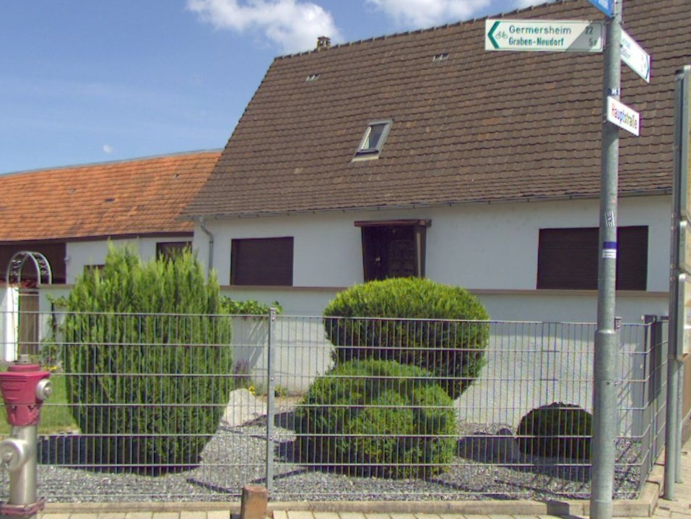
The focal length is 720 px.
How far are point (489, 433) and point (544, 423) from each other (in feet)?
3.08

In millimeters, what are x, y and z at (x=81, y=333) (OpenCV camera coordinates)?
(-2093, 558, 5506)

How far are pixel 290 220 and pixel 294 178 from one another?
1221 millimetres

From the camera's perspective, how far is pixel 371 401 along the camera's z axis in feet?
19.5

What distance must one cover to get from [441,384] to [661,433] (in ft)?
6.49

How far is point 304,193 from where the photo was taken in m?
16.1

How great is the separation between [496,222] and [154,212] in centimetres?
1211

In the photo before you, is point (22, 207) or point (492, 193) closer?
point (492, 193)

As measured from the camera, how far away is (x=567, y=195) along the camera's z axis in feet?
43.0

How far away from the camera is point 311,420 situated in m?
6.32

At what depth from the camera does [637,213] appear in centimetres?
1264

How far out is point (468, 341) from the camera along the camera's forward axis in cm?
712

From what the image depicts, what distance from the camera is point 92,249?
22.6m

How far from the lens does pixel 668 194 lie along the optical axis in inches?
489

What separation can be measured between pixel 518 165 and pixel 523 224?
123 cm

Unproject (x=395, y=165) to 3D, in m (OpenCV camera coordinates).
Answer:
(1.04, -1.92, 15.71)

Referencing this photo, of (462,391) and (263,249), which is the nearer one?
(462,391)

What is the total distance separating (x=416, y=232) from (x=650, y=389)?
8.54 metres

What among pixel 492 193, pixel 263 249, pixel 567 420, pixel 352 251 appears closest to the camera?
pixel 567 420

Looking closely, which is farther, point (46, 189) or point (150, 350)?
point (46, 189)

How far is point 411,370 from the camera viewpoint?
20.7 ft

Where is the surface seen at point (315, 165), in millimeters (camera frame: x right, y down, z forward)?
(-709, -2071, 16789)

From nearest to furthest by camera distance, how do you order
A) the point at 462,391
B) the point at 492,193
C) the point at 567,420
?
the point at 567,420 < the point at 462,391 < the point at 492,193
